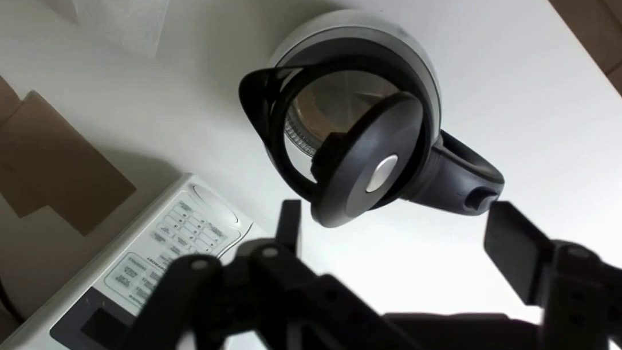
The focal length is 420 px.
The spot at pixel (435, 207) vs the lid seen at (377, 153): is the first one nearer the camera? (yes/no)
No.
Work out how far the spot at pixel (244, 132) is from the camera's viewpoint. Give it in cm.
50.2 centimetres.
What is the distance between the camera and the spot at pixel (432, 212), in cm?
51.8 centimetres.
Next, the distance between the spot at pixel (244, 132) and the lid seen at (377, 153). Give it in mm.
293 millimetres.
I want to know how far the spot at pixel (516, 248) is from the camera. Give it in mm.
136 millimetres.
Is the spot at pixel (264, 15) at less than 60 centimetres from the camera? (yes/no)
Yes.
